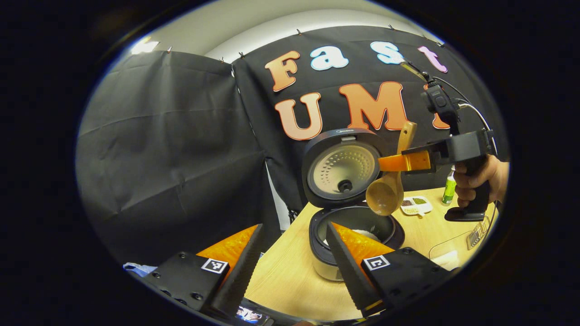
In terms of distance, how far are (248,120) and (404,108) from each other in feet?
3.38

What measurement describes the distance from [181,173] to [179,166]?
3.8 cm

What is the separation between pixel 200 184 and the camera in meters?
0.59

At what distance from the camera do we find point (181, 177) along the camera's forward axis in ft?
1.66

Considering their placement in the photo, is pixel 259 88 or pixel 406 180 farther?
pixel 259 88

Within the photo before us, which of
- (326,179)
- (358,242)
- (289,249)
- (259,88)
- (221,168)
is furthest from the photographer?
(259,88)

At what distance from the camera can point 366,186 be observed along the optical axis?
37.6cm

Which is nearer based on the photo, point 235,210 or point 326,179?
point 326,179

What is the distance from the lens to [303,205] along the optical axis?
1196 mm

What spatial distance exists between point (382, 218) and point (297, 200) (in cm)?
92.2

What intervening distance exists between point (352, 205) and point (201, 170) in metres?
0.66

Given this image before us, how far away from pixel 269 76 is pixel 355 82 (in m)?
0.60

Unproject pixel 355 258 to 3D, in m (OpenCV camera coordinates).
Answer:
(0.045, 0.073, 0.073)

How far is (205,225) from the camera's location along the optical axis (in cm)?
58.2

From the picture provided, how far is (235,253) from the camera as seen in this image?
0.08 meters

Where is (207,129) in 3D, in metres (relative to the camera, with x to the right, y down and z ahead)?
(-0.445, -0.224, 0.682)

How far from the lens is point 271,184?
3.958ft

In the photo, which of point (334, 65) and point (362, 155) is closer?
point (362, 155)

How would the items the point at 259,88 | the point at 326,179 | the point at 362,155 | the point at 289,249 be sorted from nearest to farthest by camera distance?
the point at 362,155 → the point at 326,179 → the point at 289,249 → the point at 259,88

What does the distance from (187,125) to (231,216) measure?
631mm

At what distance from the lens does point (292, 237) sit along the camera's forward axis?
1.666 ft

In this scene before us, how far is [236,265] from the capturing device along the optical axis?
68mm

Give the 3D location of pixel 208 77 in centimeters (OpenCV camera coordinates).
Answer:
(-54.8, -67.8, 69.4)
